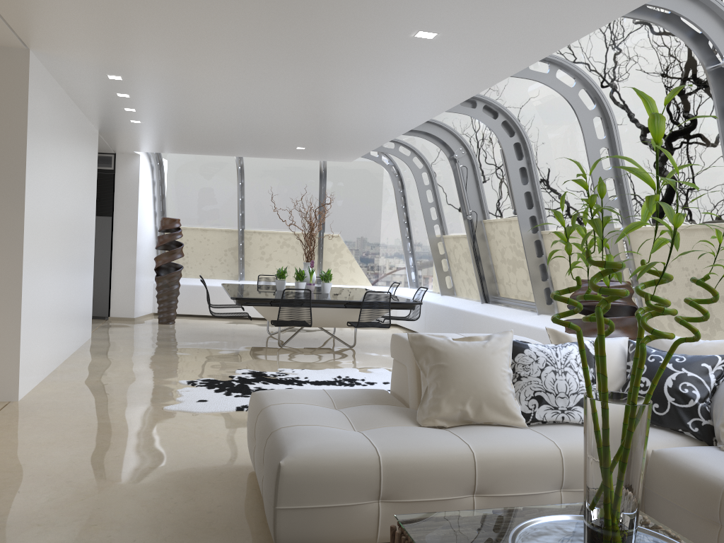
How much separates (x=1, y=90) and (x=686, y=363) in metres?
5.36

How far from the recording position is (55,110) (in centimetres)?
613

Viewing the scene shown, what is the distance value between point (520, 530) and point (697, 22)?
375 cm

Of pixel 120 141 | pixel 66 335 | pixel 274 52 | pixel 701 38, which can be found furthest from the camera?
pixel 120 141

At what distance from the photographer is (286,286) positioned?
34.2 feet

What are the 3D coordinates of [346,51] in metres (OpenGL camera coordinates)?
(-0.12, 1.69, -4.80)

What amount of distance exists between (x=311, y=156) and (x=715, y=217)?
6463mm

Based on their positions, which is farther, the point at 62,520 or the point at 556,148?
the point at 556,148

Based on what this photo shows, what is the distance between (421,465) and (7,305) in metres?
3.99

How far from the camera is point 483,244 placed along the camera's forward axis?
352 inches

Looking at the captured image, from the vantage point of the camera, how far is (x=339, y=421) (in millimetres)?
3298

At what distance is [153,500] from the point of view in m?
3.32

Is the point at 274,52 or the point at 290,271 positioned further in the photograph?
the point at 290,271

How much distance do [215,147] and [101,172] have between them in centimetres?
255

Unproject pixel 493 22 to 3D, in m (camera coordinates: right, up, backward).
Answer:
(0.86, 1.62, -4.08)

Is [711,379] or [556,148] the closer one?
[711,379]

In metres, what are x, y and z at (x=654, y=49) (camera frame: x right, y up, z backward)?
(2.33, 1.77, -4.99)

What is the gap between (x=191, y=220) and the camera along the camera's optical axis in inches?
478

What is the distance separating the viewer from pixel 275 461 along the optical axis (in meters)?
2.75

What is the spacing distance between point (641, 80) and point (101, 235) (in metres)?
8.92

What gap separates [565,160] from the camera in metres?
6.80

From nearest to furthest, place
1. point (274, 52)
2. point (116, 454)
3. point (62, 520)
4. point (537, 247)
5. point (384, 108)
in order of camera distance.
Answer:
1. point (62, 520)
2. point (116, 454)
3. point (274, 52)
4. point (384, 108)
5. point (537, 247)

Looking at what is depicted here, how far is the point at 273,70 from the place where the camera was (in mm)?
5401
